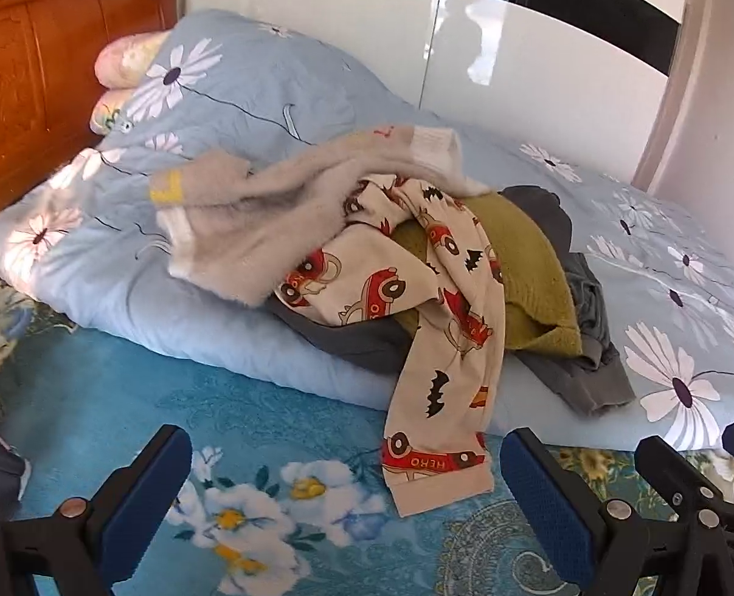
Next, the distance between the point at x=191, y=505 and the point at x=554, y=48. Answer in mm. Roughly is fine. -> 1716 mm
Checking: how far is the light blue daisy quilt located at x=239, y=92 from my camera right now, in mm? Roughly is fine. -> 681 mm
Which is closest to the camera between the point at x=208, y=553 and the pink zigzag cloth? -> no pink zigzag cloth in this image
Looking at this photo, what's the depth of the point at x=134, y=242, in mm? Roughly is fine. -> 421 mm
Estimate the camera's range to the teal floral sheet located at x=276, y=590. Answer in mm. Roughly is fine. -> 230 mm
